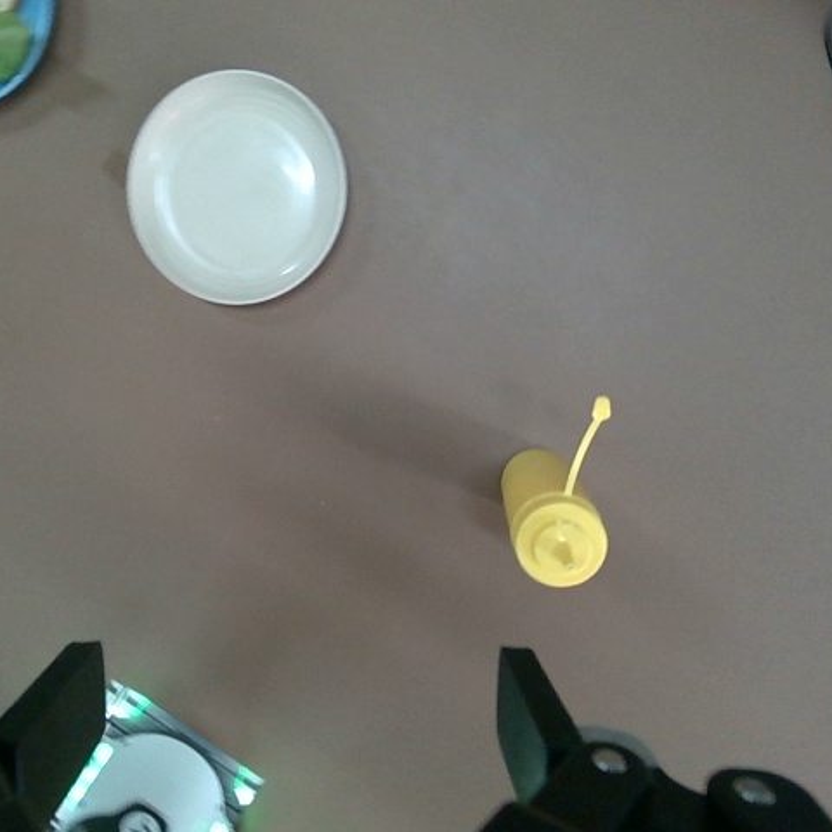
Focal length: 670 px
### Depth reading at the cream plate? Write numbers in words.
sixty-one centimetres

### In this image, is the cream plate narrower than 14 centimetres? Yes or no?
no

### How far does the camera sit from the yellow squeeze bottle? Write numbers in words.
forty-six centimetres

